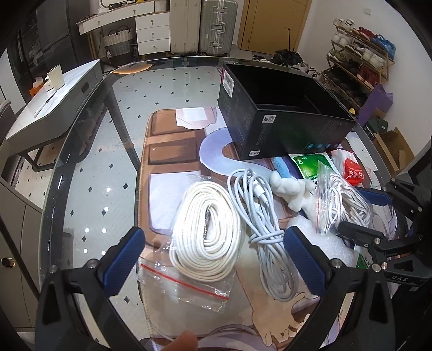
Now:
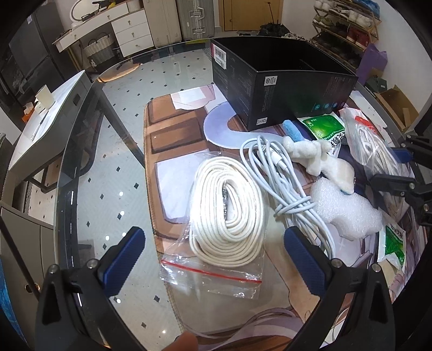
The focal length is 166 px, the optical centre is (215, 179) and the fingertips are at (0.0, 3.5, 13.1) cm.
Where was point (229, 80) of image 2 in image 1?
[231, 108]
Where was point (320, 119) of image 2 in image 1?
[311, 158]
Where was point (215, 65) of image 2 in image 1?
[222, 90]
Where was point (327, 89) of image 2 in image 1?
[322, 131]
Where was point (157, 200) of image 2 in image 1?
[145, 209]
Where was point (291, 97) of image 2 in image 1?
[286, 134]
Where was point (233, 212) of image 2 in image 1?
[212, 233]
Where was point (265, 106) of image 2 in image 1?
[260, 141]
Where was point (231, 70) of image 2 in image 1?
[235, 100]
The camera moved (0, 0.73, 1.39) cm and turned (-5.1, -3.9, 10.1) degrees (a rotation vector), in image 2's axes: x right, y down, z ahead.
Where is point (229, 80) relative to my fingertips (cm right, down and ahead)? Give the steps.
Match in image 1: (231, 108)
Lens distortion: too large to triangulate
Depth by eye ≈ 16.7 cm
Right of the camera ≈ 1.6 cm
Down from the camera ≈ -11.4 cm
Offset = (right, down, depth) - fingertips = (1.6, -11.4, 16.7) - (0.0, 3.5, 13.1) = (1.6, -14.9, 3.6) cm
Between the fingers? no
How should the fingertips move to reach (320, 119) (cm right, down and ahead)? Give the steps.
Match in image 1: (311, 158)
Lens distortion: too large to triangulate
Depth by eye ≈ 17.4 cm
Right of the camera ≈ 13.7 cm
Down from the camera ≈ -7.8 cm
Offset = (right, down, depth) - fingertips = (13.7, -7.8, 17.4) - (0.0, 3.5, 13.1) = (13.7, -11.3, 4.3) cm
Between the fingers? no
